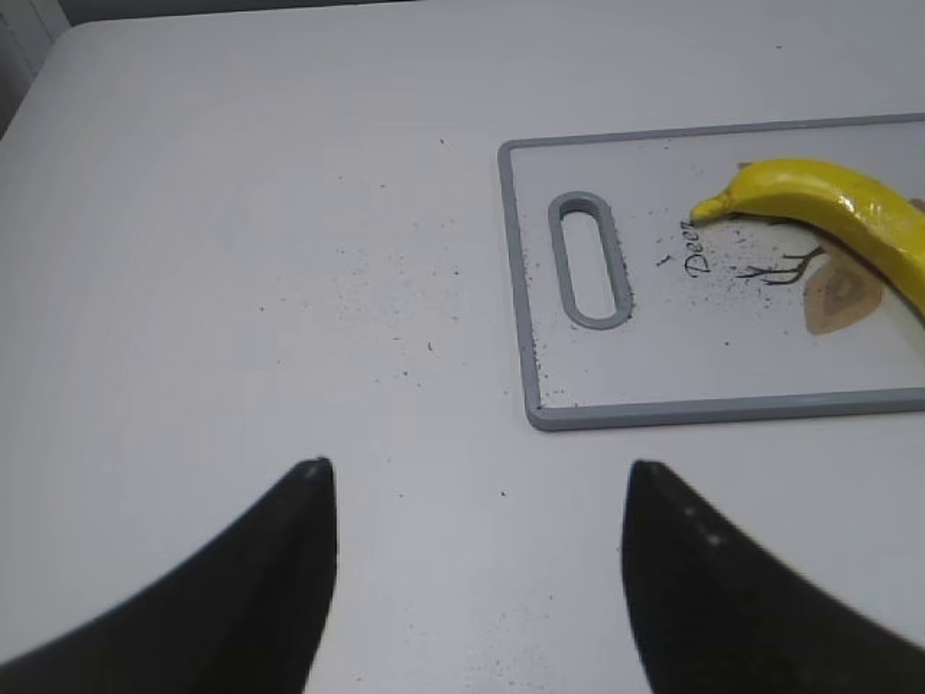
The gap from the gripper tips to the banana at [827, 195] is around 0.378 m.
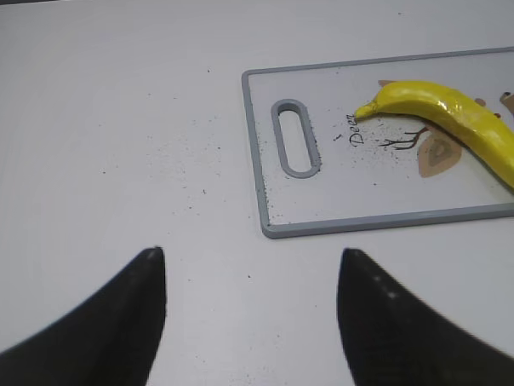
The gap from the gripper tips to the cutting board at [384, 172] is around 0.321 m.
